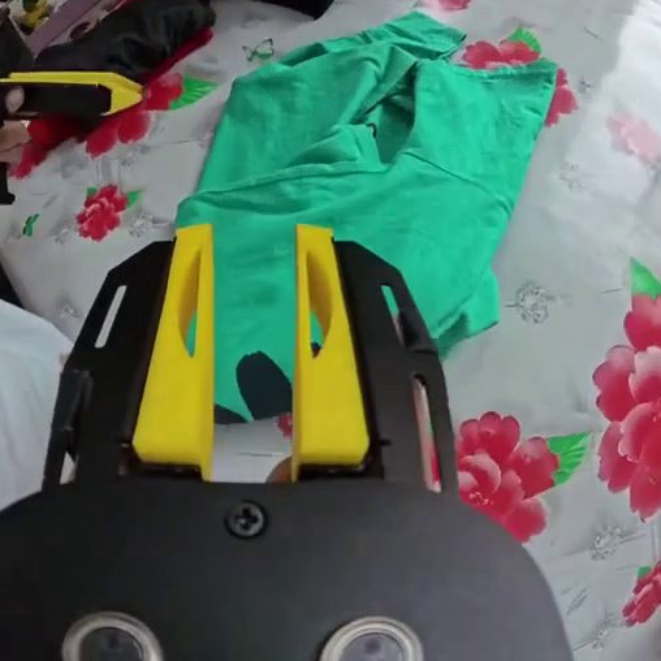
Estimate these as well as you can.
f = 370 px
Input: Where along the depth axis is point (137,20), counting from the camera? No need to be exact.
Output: Its depth is about 0.35 meters.
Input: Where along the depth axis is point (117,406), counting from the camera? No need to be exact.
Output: Its depth is about 0.06 meters.
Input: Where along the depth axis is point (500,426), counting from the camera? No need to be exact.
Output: Its depth is about 0.28 meters.
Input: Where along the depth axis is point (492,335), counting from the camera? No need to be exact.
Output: Its depth is about 0.30 meters.
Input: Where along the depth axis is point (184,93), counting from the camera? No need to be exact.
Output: Its depth is about 0.38 meters.
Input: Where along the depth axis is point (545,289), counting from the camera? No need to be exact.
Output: Its depth is about 0.30 meters.
